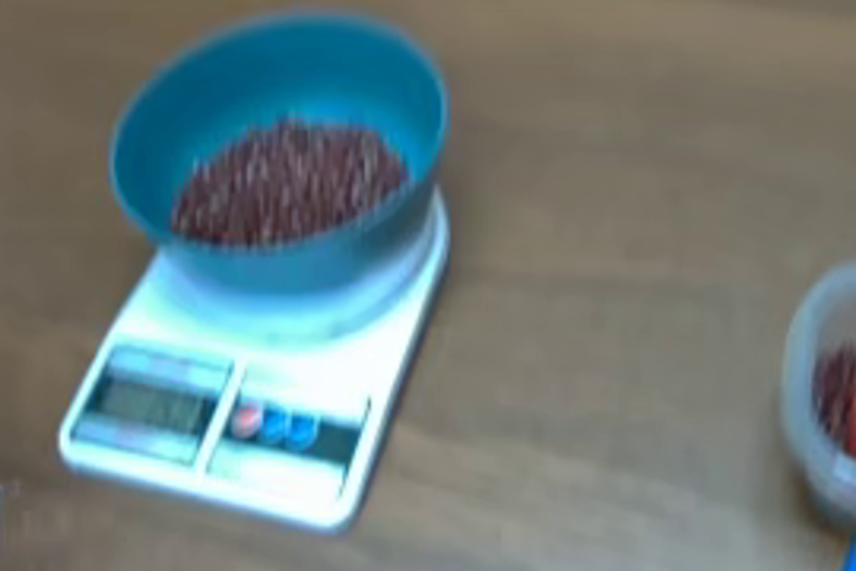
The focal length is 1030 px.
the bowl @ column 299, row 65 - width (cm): 16.4
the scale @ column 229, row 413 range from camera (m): 0.492
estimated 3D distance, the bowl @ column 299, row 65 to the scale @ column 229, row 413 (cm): 19.4
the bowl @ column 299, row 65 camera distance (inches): 22.8
